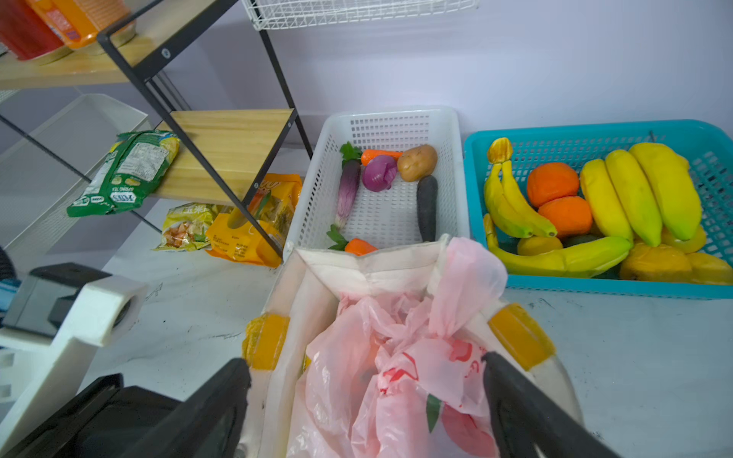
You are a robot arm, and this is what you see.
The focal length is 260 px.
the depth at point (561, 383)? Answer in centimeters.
15.6cm
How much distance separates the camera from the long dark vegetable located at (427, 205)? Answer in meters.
0.458m
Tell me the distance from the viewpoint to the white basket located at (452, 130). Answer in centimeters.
45.9cm
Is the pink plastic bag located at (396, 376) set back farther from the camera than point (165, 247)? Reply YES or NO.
NO
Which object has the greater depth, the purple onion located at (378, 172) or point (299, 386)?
The purple onion located at (378, 172)
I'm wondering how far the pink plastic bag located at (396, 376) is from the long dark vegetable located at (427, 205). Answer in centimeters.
31.0cm
